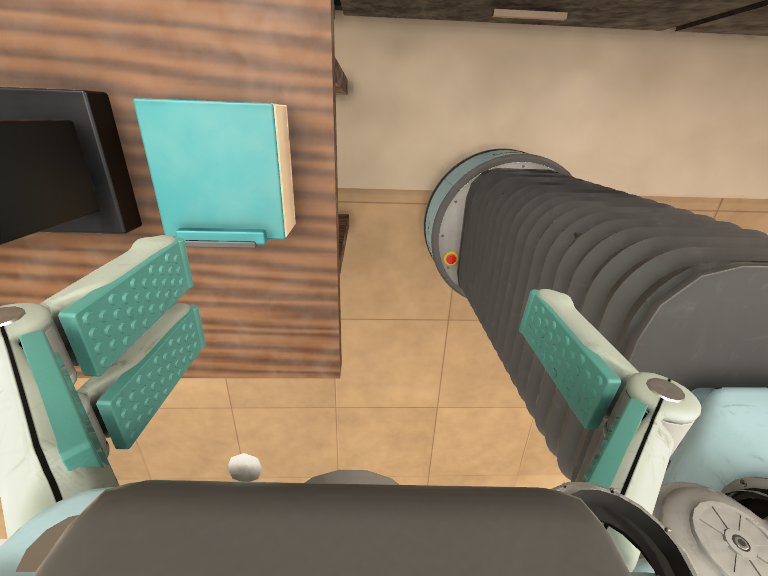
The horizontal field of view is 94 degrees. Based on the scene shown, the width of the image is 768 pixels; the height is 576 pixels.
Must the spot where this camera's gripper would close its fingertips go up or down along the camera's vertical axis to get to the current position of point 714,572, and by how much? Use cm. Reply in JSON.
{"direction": "down", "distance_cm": 17.3}

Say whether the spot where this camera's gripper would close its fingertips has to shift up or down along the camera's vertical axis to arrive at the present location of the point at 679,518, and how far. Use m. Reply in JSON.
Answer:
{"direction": "down", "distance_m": 0.155}

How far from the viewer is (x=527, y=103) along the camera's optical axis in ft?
3.934

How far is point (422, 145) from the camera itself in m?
1.243

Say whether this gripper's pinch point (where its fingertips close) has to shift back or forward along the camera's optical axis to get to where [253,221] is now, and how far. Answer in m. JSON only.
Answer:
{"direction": "forward", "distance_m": 0.285}

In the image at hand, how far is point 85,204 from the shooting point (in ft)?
1.348

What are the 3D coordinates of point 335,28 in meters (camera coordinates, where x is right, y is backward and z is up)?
(-0.148, -1.091, 0.790)

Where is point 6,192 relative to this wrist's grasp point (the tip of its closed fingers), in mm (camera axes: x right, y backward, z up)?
(-331, -189, 91)

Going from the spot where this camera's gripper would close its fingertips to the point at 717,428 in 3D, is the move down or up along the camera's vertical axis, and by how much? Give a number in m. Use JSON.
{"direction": "down", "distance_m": 0.128}

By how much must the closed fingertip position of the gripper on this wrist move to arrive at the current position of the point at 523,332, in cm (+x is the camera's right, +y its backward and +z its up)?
(6.0, -0.3, -1.2)

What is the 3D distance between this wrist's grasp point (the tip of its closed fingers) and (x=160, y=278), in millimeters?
65

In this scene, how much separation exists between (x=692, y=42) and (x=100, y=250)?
168.6 centimetres

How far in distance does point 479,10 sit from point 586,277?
789mm

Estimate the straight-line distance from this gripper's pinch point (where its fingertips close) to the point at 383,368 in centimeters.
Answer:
157.0

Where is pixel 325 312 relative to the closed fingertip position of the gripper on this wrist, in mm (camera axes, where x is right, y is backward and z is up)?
(-83, -422, -33)

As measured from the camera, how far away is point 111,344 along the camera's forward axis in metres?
0.088

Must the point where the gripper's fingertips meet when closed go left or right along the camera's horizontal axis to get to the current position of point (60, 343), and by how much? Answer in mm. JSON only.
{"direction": "left", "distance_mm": 64}

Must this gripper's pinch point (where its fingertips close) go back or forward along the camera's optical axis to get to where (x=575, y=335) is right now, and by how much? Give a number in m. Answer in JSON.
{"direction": "back", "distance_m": 0.026}

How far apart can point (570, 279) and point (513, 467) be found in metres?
1.813

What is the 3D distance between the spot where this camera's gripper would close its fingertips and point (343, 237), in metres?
0.973
